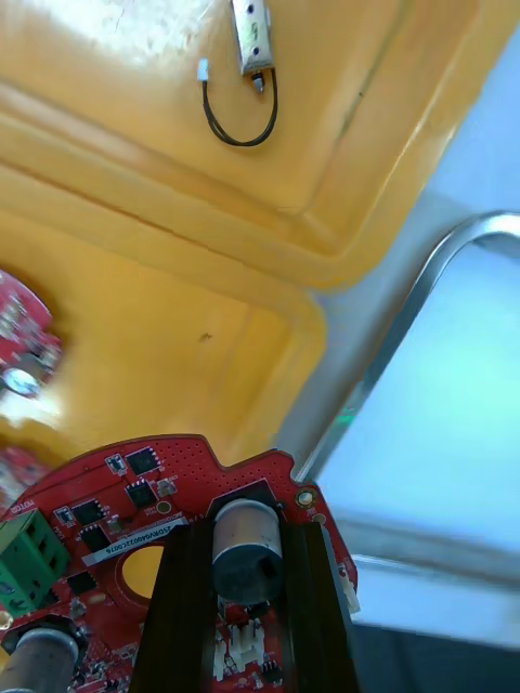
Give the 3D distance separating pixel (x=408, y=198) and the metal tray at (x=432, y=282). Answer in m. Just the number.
0.075
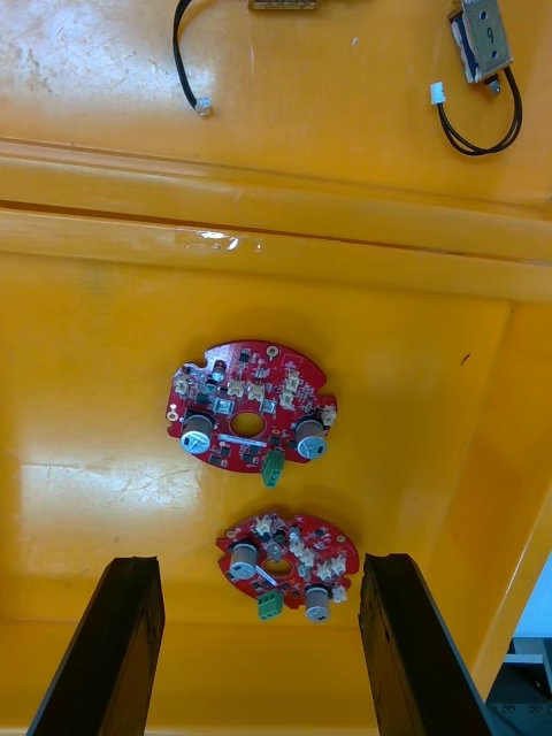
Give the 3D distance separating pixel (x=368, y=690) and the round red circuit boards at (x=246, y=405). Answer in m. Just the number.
0.216
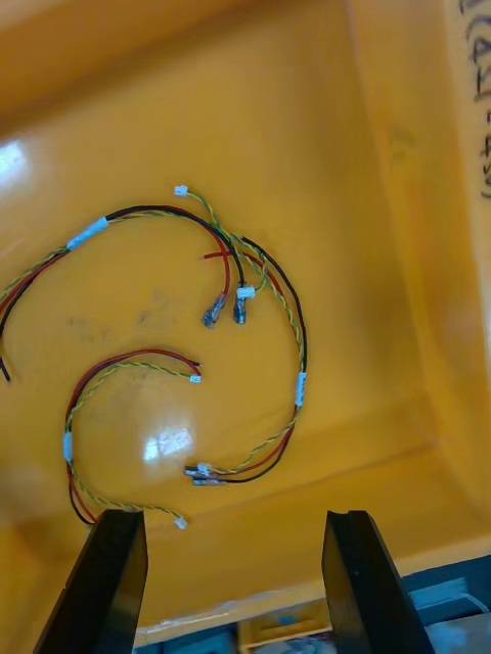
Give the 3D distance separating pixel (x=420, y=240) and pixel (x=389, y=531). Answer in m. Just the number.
0.169
